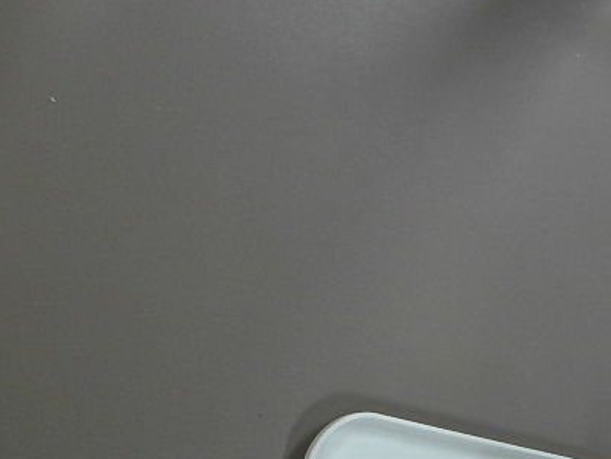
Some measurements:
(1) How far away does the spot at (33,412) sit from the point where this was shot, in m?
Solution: The camera is 0.326 meters from the spot at (33,412).
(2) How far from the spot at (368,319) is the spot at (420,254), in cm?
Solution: Straight line: 5.2 centimeters.
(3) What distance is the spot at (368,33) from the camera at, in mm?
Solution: Depth: 417 millimeters.
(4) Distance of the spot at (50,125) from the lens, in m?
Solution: Approximately 0.342 meters.
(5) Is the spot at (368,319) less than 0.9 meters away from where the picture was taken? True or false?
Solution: true
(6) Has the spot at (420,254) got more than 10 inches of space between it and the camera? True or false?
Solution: true
